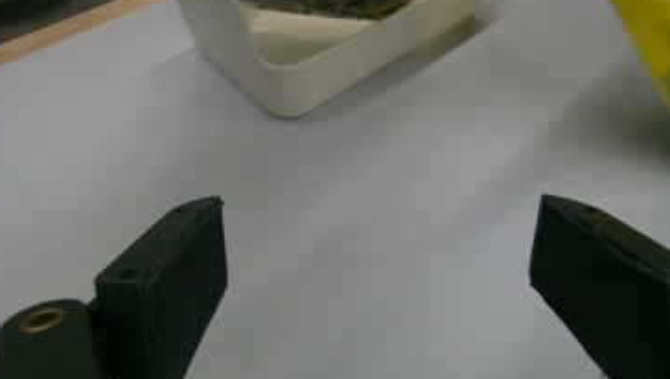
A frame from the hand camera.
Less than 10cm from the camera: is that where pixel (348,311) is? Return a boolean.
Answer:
False
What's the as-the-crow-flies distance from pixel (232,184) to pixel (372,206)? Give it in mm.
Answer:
85mm.
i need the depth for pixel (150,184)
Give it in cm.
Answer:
24cm.
